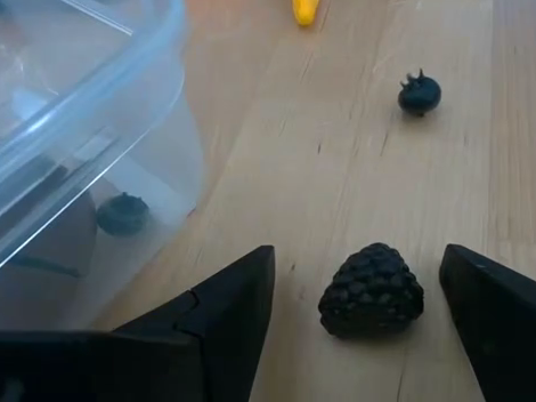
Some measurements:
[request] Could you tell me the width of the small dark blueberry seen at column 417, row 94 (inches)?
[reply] Maybe 0.6in.
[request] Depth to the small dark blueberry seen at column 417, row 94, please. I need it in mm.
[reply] Somewhere near 133mm.
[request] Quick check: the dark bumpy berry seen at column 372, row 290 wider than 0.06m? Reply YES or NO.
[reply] NO
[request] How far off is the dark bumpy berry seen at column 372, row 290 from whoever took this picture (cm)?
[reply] I'd estimate 9.5cm.
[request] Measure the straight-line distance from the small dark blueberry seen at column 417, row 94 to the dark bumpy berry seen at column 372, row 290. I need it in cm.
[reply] My estimate is 7.6cm.
